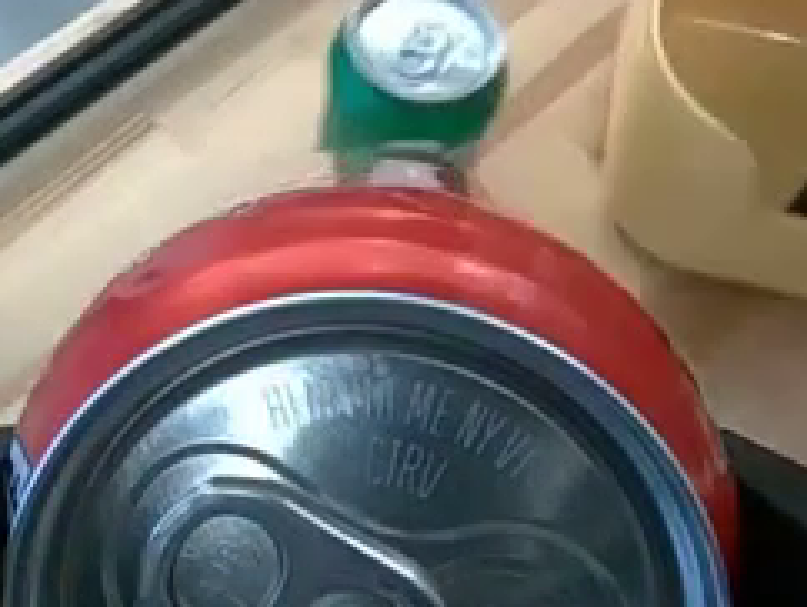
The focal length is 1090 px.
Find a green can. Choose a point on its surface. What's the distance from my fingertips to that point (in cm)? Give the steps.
Where the fingertips would meet: pixel (374, 485), depth: about 11.0 cm
Green can: pixel (418, 41), depth: about 38.3 cm
Ahead = object depth - fingertip depth = 38.3 - 11.0 = 27.3 cm
Right of the fingertips: about 4.1 cm
Down from the fingertips: about -10.9 cm
Distance = sqrt(ahead^2 + right^2 + down^2) = sqrt(27.3^2 + 4.1^2 + (-10.9)^2) = 29.7 cm
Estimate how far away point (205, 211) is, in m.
0.489
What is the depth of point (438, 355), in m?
0.074
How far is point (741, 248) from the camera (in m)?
0.432
